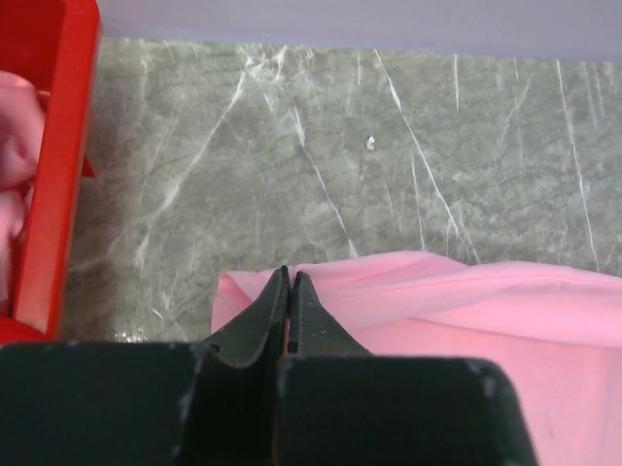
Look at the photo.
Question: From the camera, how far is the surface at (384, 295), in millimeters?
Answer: Around 250 millimeters

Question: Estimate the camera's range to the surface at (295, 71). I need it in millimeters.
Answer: Around 302 millimeters

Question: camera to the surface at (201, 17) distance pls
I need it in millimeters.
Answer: Around 270 millimeters

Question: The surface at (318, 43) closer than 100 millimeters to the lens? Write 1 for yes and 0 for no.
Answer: 0

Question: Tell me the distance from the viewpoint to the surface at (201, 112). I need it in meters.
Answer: Around 0.266 meters

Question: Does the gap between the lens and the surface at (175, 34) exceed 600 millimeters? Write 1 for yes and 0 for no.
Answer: 0

